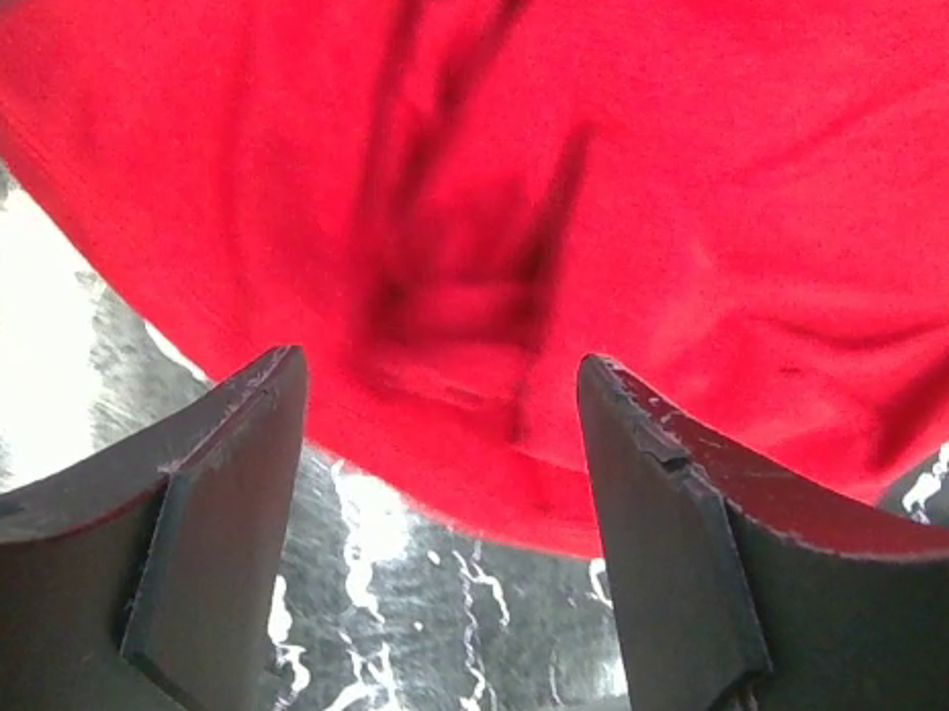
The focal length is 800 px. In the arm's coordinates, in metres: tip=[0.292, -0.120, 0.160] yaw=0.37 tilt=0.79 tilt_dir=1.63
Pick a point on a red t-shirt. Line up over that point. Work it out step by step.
Red t-shirt: pixel (493, 78)
Where the gripper would land: (326, 276)
Offset right in the image: about 0.058 m
Offset up in the image: about 0.071 m
Image right, in the arm's axes = (cos(yaw), sin(yaw)) = (cos(0.37), sin(0.37)) = (0.932, 0.362)
Image up, in the arm's axes = (-sin(yaw), cos(yaw)) = (-0.362, 0.932)
Move = offset right * image right + offset up * image up = 0.058 * (0.932, 0.362) + 0.071 * (-0.362, 0.932) = (0.028, 0.087) m
New position = tip + move = (0.292, -0.120) + (0.028, 0.087) = (0.320, -0.033) m
Distance to move = sqrt(0.028^2 + 0.087^2) = 0.091 m
Already lined up (within 0.02 m)? 0.091 >= 0.02, so no
